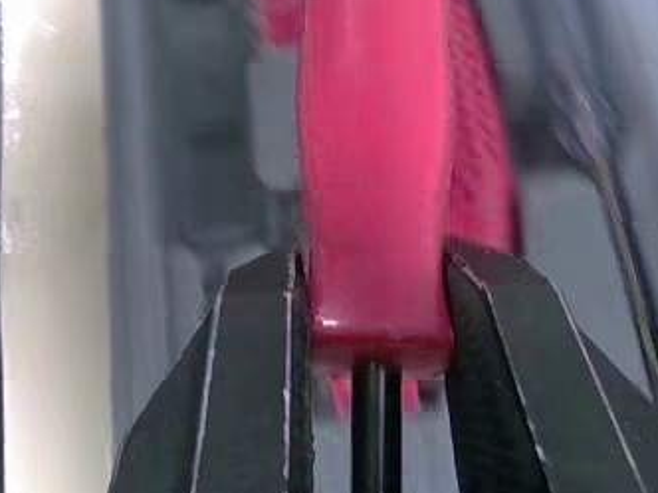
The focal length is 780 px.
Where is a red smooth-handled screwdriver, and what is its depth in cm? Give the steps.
Pixel: (373, 38)
Opposite edges: (306, 243), (442, 243)
Apparent span = 442 − 306 = 136 px
Actual span ≈ 1.6 cm
Distance = focal length × actual span / apparent span = 780 × 1.6 / 136 = 9.2 cm
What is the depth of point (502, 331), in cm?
7.2
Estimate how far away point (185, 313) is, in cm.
15.6
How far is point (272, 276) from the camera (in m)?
0.086
